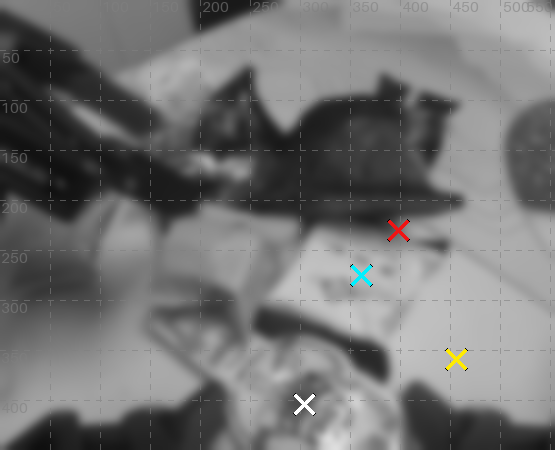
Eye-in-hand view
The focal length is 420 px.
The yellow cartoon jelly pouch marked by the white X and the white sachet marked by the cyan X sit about 6.0 centimeters from each other.
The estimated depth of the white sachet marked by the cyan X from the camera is 17.5 centimeters.
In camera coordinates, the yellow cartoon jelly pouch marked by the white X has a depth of 14.7 centimeters.
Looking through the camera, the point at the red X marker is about 21.0 centimeters away.
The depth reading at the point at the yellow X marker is 16.2 centimeters.
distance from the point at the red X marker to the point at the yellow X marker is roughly 7.4 centimeters
